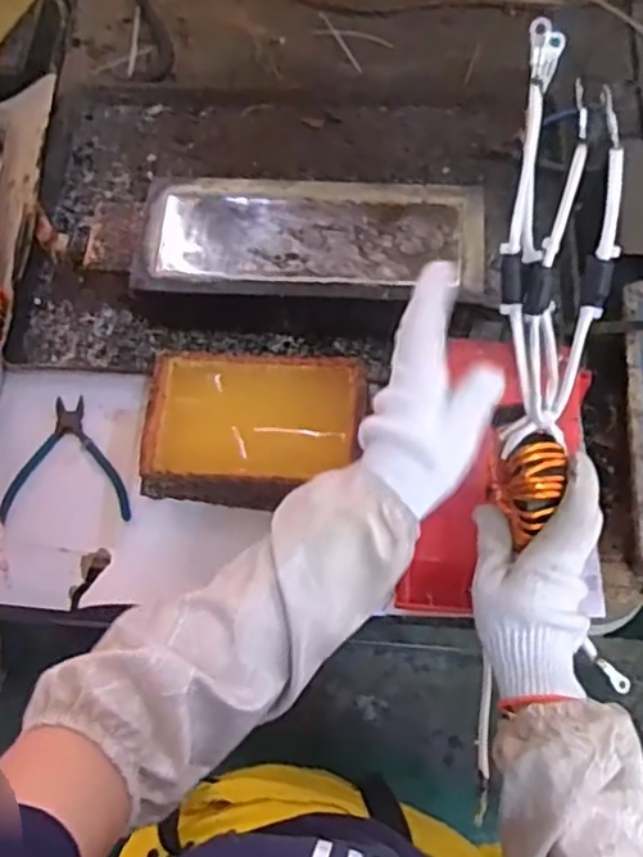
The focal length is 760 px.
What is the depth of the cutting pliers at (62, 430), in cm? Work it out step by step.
Opposite edges: (0, 510), (132, 510)
Physical size parallel to the image plane ≈ 13.5 cm
Apparent size = 132 − 0 = 132 px
Depth = focal length × physical size / apparent size = 760 × 13.5 / 132 = 77.7 cm
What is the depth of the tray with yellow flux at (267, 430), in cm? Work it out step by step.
Opposite edges: (142, 430), (357, 430)
Physical size parallel to the image plane ≈ 21.0 cm
Apparent size = 357 − 142 = 215 px
Depth = focal length × physical size / apparent size = 760 × 21.0 / 215 = 74.2 cm
